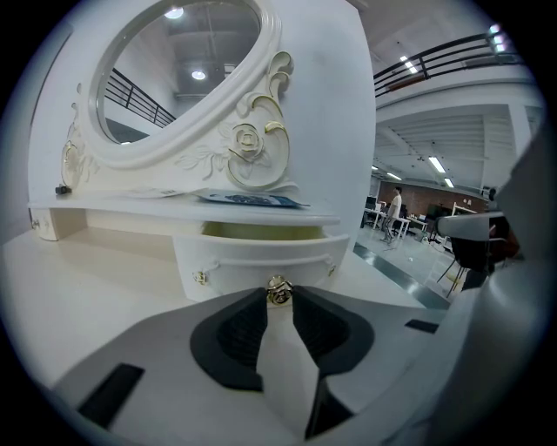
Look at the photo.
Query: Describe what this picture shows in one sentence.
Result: A gripper is reaching for the gold knob of a slightly open drawer on a white vanity with an ornate mirror, with a large open workspace in the background.
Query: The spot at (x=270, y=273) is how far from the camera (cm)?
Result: About 10.8 cm.
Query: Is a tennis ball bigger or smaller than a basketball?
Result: A tennis ball is smaller than a basketball.
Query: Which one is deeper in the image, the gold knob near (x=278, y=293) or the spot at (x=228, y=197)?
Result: The spot at (x=228, y=197).
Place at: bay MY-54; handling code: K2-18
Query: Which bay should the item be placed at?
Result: Bay MY-54
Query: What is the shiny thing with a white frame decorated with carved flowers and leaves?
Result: It is a mirror.
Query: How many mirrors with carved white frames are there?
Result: There is one mirror with a carved white frame.
